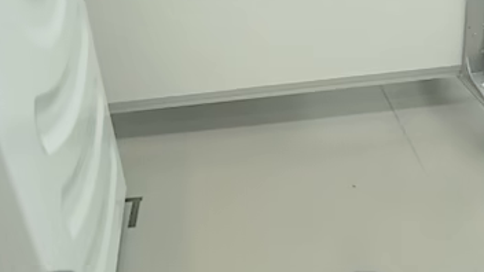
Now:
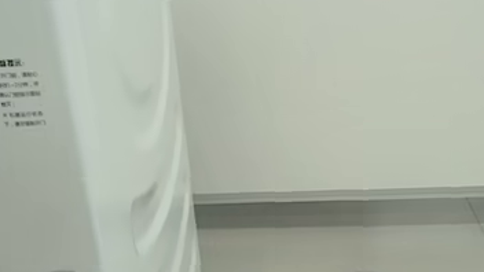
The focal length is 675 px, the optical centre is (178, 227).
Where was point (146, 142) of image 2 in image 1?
[46, 40]
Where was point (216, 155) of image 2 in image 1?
[127, 60]
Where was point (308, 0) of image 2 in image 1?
out of view
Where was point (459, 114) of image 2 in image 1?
[368, 1]
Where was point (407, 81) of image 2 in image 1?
out of view
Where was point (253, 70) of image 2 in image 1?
out of view
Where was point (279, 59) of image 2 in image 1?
out of view
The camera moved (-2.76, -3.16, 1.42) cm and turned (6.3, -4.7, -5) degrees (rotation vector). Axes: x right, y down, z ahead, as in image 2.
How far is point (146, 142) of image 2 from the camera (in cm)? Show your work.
Match in image 1: (46, 40)
Lens distortion: small
Without the rotation = (46, 40) rotated by (-6.3, 4.7, 5) degrees = (118, 112)
Disparity in y = 112 - 142 = -30 px
Pixels from centre = 112 - 227 = -115 px
Depth = (focal length * move down - pixels from centre * move ahead) / disparity = (675 * (-3.16) - (-115) * 1.42) / (-30) = (-2133 - (-163.3)) / (-30) = -1969.7 / (-30) = 65.7 cm
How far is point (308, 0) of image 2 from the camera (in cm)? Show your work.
Match in image 1: out of view, so can't triangulate
Depth by eye ~ 98.8 cm
